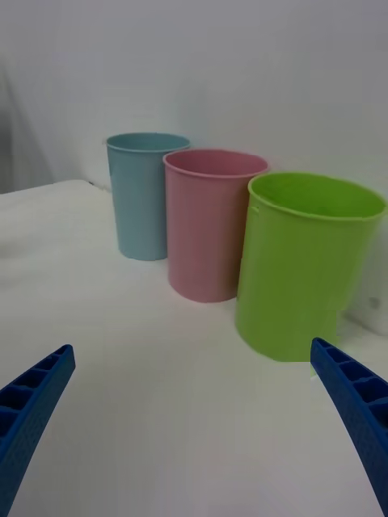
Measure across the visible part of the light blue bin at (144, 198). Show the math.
Actual size ≈ 27.0 cm
Opposite edges: (147, 132), (147, 260)
Size in pixels = 260 - 132 = 128 px
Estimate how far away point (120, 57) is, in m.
0.716
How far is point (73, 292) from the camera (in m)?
0.565
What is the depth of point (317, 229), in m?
0.336
